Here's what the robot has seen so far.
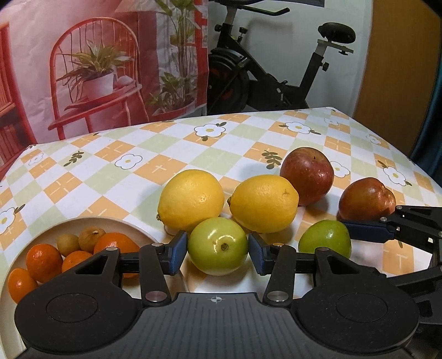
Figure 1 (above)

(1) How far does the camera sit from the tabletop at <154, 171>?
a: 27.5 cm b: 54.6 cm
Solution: a
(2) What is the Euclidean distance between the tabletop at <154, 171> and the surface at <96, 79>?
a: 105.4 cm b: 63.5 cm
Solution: b
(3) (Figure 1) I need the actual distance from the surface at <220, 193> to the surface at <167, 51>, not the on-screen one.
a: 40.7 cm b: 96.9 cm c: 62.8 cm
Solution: b
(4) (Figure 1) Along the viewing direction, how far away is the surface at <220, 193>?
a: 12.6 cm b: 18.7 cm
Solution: b
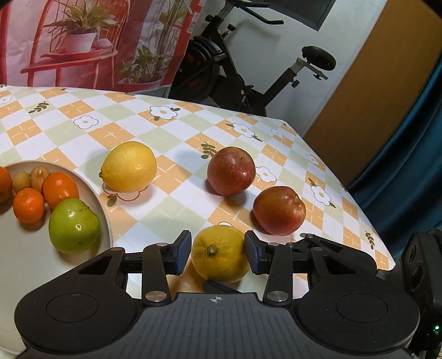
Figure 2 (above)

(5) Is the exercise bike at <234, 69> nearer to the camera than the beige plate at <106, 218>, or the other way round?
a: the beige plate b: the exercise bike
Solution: a
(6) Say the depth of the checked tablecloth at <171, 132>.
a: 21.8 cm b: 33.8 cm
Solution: b
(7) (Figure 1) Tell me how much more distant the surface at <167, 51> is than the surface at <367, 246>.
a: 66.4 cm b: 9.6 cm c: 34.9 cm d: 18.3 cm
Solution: a
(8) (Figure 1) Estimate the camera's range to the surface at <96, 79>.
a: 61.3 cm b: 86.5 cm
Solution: a
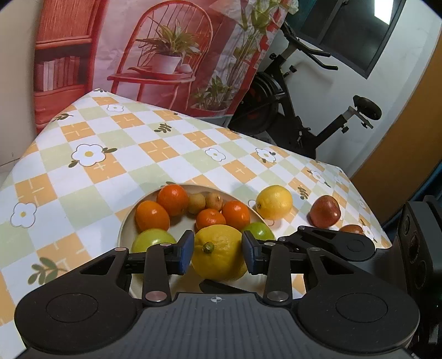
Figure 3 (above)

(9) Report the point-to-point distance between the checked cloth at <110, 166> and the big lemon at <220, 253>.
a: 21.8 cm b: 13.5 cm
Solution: a
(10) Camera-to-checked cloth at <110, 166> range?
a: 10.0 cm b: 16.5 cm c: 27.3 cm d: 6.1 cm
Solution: c
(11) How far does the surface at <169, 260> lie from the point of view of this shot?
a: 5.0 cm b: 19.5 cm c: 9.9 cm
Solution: c
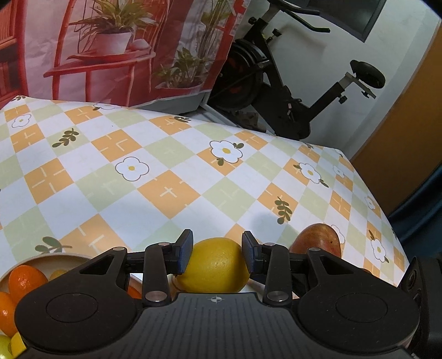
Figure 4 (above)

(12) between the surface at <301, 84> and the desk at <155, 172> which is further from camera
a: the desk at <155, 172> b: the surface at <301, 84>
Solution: b
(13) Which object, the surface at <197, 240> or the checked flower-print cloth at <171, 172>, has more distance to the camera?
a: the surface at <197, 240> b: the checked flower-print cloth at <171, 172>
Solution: b
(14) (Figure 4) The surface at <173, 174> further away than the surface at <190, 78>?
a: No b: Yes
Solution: a
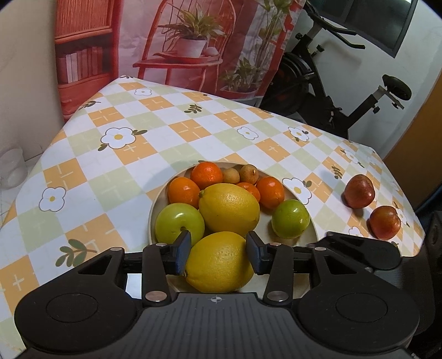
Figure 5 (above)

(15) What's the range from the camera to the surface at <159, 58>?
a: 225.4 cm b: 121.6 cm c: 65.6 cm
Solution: c
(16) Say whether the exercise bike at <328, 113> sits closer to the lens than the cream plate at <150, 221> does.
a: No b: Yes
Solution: a
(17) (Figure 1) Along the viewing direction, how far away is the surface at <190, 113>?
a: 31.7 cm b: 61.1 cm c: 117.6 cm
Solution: c
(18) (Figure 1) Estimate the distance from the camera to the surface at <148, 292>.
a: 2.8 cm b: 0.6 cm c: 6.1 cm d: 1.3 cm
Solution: c
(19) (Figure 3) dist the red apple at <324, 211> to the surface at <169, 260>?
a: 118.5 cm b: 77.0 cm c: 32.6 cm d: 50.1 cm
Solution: c
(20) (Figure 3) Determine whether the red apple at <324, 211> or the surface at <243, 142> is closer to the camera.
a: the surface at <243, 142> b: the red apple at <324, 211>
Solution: b
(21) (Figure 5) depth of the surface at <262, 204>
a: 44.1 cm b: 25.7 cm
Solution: b
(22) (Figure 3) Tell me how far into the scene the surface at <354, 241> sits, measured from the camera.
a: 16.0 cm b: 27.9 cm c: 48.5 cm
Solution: a
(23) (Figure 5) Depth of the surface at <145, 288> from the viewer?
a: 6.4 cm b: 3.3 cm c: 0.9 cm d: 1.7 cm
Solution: a
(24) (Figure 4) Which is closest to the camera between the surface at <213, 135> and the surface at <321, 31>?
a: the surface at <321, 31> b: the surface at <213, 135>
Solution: b
